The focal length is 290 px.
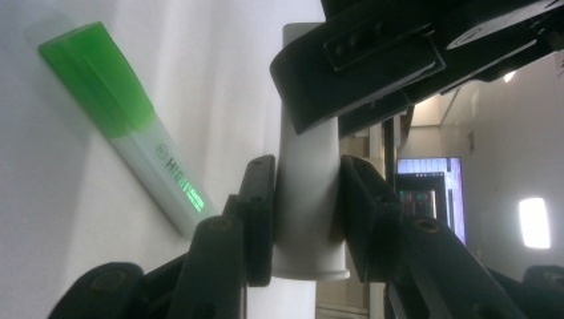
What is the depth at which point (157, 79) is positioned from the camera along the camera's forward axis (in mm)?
154

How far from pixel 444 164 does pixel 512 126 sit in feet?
3.211

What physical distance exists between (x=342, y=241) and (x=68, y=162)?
4.11 inches

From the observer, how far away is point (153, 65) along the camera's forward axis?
0.151m

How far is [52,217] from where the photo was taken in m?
0.104

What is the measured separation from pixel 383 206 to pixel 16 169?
0.113m

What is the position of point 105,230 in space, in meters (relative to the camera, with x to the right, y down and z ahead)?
(-0.075, 0.031, 0.123)

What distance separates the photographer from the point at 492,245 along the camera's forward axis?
325.7cm

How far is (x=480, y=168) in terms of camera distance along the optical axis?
348.3cm

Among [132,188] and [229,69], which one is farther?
[229,69]

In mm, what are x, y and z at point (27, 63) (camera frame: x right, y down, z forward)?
(-86, -33, 97)

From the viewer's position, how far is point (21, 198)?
0.312ft

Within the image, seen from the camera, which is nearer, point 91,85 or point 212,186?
point 91,85

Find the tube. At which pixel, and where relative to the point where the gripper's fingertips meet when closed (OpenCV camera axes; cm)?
[306, 219], offset (-0.2, 0.9, -3.7)

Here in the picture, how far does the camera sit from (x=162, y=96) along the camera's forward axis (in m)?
0.157

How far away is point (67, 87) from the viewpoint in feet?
0.358

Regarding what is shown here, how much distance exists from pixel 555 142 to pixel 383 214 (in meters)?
3.364

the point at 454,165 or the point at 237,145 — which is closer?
the point at 237,145
